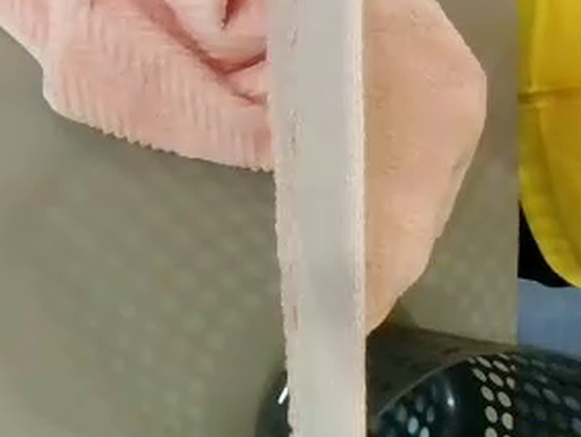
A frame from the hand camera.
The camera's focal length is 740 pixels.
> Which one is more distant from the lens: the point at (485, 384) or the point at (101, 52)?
point at (485, 384)
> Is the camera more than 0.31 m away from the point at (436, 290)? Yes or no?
yes
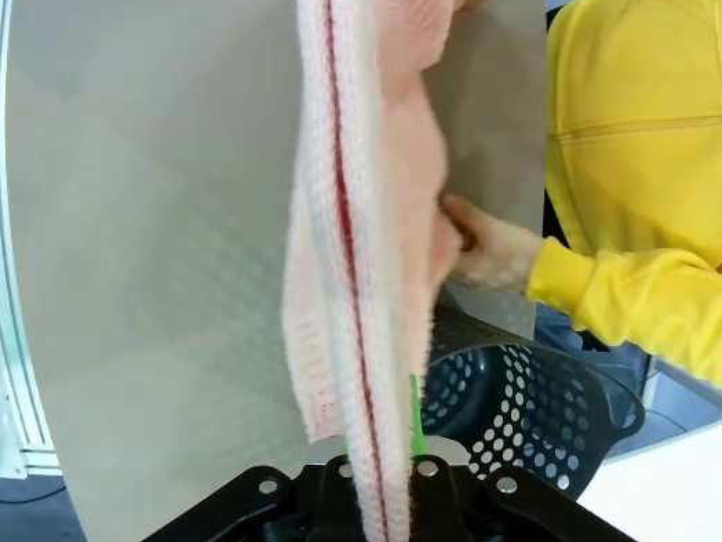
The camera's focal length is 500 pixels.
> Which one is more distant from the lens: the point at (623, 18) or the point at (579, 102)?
point at (579, 102)
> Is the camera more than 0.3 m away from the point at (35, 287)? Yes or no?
yes
